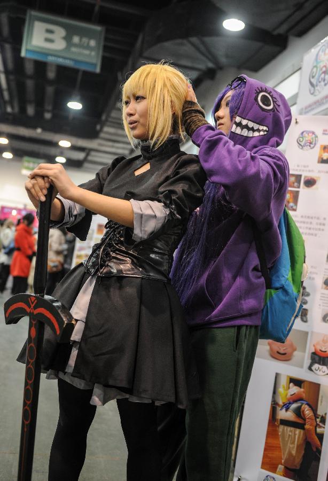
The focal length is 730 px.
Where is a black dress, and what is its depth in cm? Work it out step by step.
Location: (134, 286)
Edge pixels: (124, 391), (149, 149)
Size in pixels = sqrt((149 - 124)^2 + (391 - 149)^2) = 243 px
True size ≈ 66.7 cm
Distance = focal length * true size / size in pixels = 730 * 66.7 / 243 = 200.4 cm
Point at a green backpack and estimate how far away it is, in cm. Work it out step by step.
Location: (283, 281)
Edge pixels: (276, 341), (286, 208)
Size in pixels = sqrt((286 - 276)^2 + (341 - 208)^2) = 133 px
True size ≈ 40.9 cm
Distance = focal length * true size / size in pixels = 730 * 40.9 / 133 = 224.5 cm
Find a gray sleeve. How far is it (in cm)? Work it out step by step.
Location: (147, 217)
Edge pixels: (135, 240), (156, 201)
Size in pixels = sqrt((156 - 135)^2 + (240 - 201)^2) = 44 px
True size ≈ 11.8 cm
Distance = focal length * true size / size in pixels = 730 * 11.8 / 44 = 195.8 cm
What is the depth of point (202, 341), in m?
2.155
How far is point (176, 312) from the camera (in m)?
2.041
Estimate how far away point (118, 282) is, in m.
2.009
